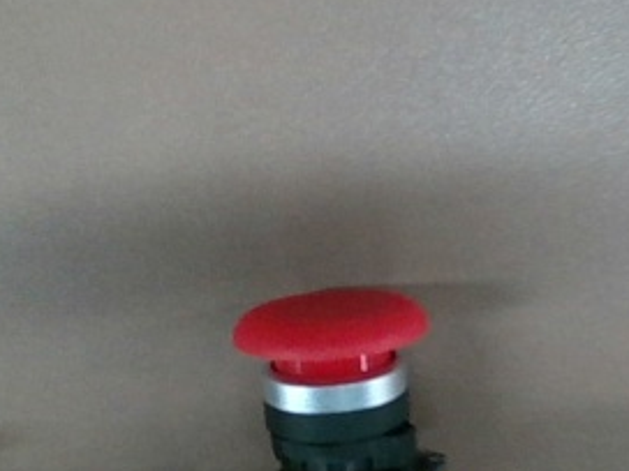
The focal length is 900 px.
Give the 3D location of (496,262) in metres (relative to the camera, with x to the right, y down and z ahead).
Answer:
(0.040, 0.006, 0.194)

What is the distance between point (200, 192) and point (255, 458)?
62 millimetres

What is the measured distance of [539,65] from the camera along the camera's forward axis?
189mm

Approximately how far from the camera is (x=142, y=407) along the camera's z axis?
21.0cm

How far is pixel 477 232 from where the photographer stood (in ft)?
0.64

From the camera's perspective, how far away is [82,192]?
20.7cm

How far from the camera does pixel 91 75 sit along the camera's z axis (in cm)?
20.4

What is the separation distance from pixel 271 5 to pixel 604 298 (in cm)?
9.7

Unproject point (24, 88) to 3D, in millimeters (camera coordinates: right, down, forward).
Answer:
(-64, -33, 207)

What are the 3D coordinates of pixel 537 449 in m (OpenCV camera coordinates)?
(0.050, 0.048, 0.197)

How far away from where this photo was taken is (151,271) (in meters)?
0.21

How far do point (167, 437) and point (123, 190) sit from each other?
0.189 ft

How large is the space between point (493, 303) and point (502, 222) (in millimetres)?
18

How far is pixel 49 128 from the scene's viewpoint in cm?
20.7

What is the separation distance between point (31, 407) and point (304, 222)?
0.255 ft

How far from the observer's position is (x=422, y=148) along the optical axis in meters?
0.19

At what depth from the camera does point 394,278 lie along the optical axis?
19.9 centimetres
